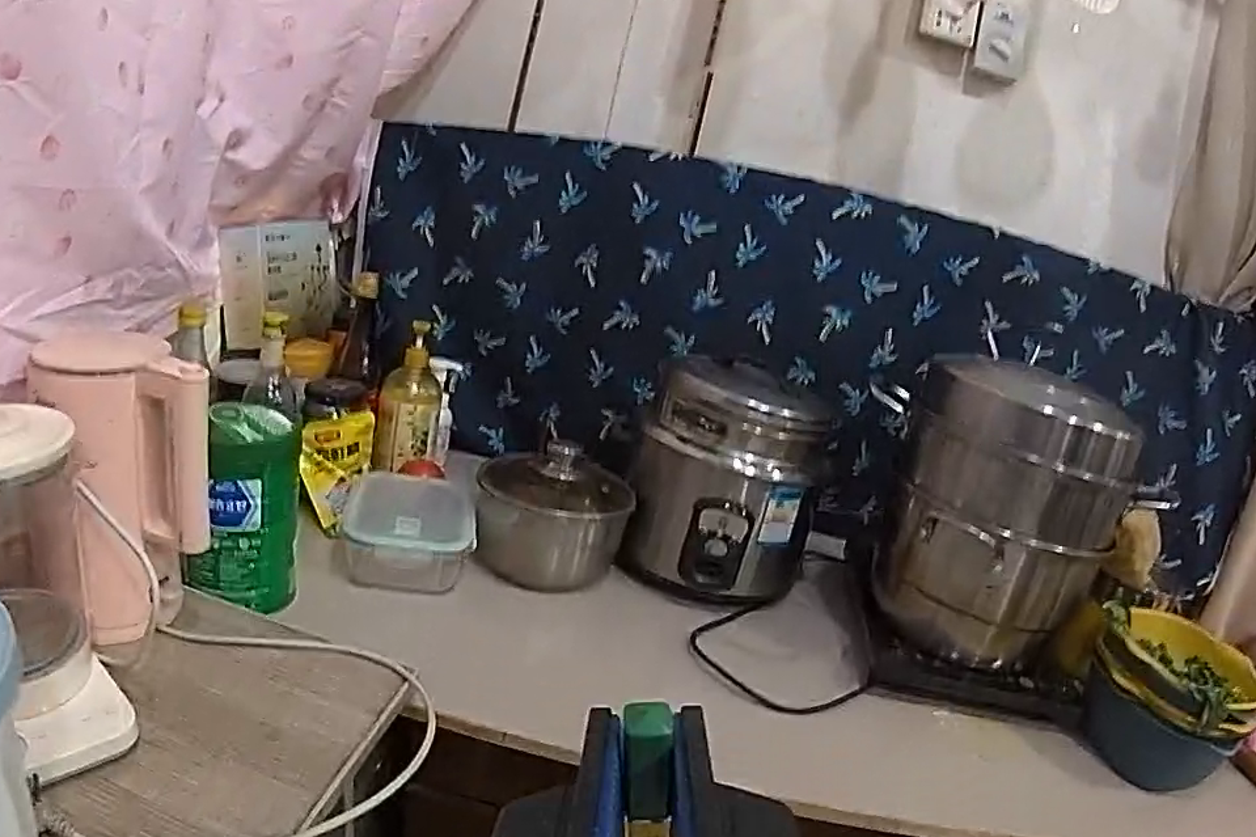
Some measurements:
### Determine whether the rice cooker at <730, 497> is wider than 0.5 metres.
no

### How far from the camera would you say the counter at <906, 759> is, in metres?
0.752 metres

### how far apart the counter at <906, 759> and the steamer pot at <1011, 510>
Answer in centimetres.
28.0 centimetres

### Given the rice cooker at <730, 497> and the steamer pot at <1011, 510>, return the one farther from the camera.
the rice cooker

